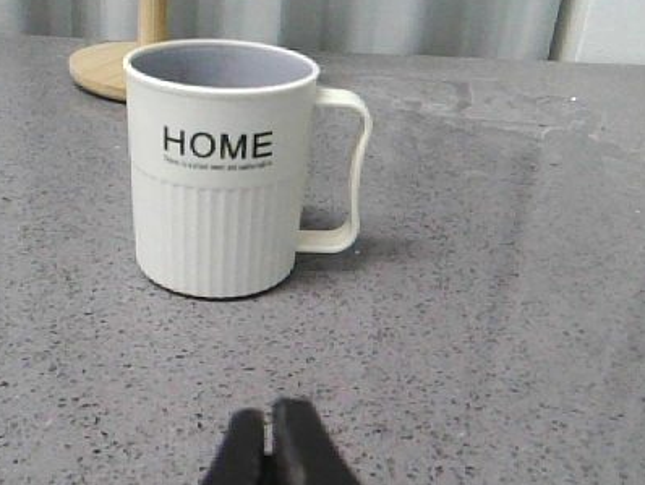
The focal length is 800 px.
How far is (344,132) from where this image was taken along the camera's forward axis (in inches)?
22.29

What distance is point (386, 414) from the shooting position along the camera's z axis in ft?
0.98

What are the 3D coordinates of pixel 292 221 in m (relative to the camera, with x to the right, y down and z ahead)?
(-0.014, -0.010, 0.360)

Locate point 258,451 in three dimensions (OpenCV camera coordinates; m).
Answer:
(-0.008, 0.025, 0.097)

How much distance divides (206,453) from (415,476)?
7.1cm

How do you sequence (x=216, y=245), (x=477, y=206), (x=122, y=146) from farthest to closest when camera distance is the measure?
(x=122, y=146), (x=477, y=206), (x=216, y=245)

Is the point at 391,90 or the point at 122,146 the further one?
the point at 391,90

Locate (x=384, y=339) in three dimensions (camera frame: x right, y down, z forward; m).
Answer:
(0.026, 0.041, 0.341)

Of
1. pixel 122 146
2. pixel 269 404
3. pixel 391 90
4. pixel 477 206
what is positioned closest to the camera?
pixel 269 404

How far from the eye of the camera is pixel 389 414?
0.30 metres

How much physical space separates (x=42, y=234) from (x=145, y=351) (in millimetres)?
113

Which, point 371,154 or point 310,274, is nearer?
point 310,274

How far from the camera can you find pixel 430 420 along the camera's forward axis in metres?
0.30

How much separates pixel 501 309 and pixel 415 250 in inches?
2.40

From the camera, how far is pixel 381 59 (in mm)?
753

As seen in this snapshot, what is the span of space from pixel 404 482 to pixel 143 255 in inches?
6.24

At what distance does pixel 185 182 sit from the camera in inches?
12.79

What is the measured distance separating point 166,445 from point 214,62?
18.9 cm

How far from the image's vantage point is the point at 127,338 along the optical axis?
32.1 centimetres

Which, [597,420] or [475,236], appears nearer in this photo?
[597,420]

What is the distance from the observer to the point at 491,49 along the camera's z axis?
819 mm

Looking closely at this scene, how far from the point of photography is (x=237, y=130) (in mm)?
315

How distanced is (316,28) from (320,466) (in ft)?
2.44
